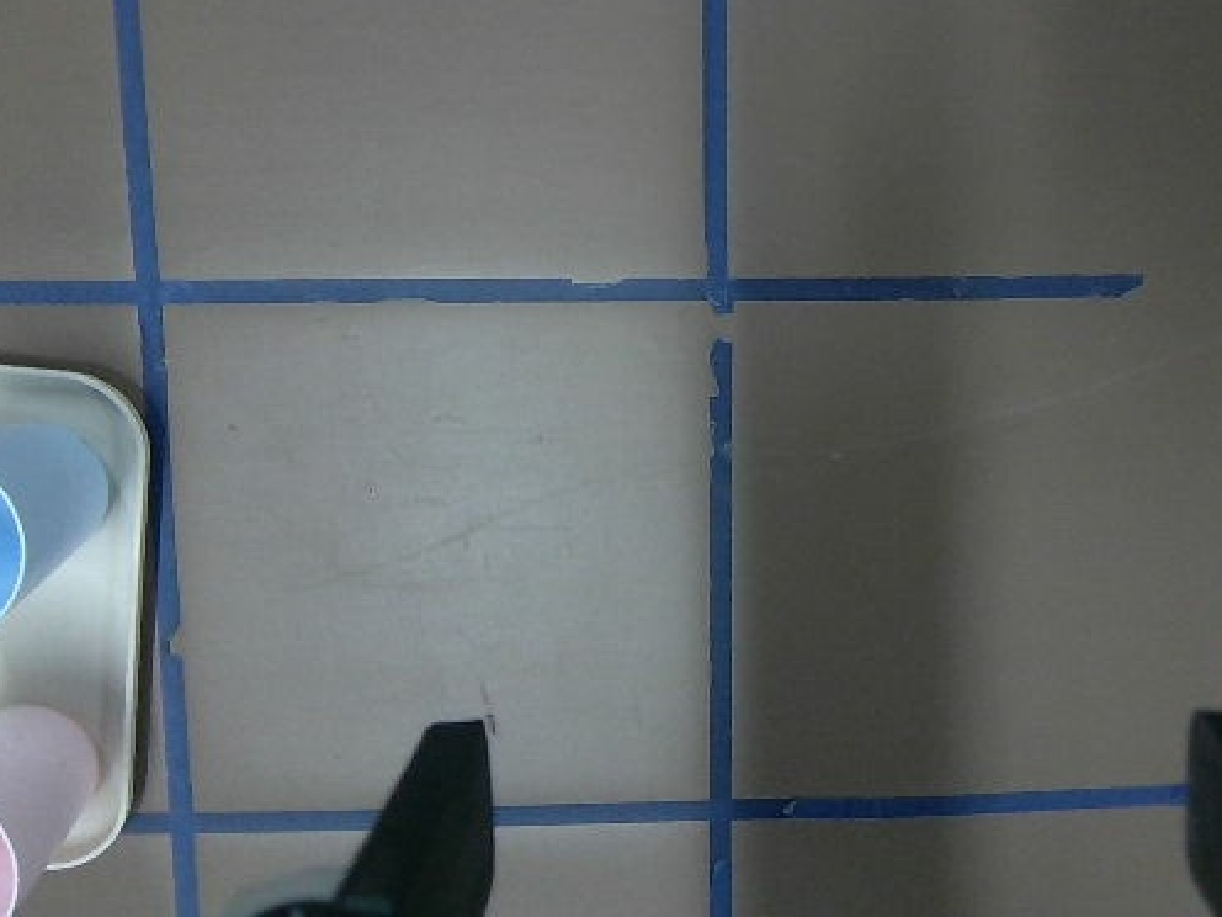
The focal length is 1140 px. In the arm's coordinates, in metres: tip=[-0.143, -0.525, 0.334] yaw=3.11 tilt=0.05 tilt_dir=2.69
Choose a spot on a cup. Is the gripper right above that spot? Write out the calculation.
Cup: pixel (28, 484)
Where the gripper would land: (738, 364)
Gap right in the picture ≈ -0.268 m
Gap up in the picture ≈ -0.031 m
Picture right, in the arm's axes = (cos(yaw), sin(yaw)) = (cos(3.11), sin(3.11)) = (-1.000, 0.032)
Picture up, in the arm's axes = (-sin(yaw), cos(yaw)) = (-0.032, -1.000)
Move = gap right · picture right + gap up · picture up = -0.268 · (-1.000, 0.032) + (-0.031) · (-0.032, -1.000) = (0.269, 0.022) m
New position = tip + move = (-0.143, -0.525) + (0.269, 0.022) = (0.126, -0.503) m
Length of the move = √(0.269² + 0.022²) = 0.270 m
Lined up (within 0.02 m)? 0.270 ≥ 0.02, so no
